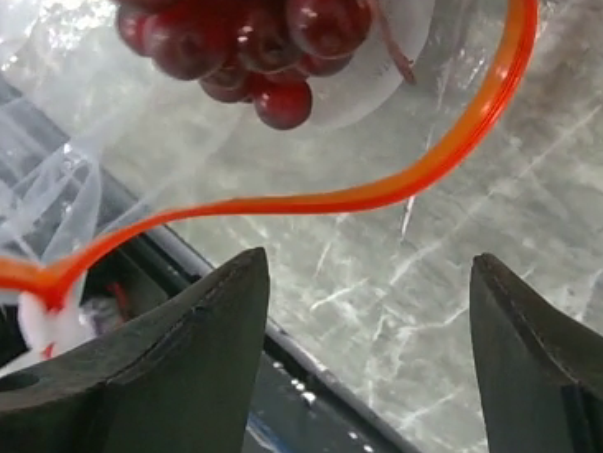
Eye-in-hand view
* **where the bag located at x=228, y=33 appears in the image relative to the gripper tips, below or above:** Above
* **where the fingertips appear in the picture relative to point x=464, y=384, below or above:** Above
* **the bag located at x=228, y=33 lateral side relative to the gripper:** Left
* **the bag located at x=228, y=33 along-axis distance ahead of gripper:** 5.3 cm
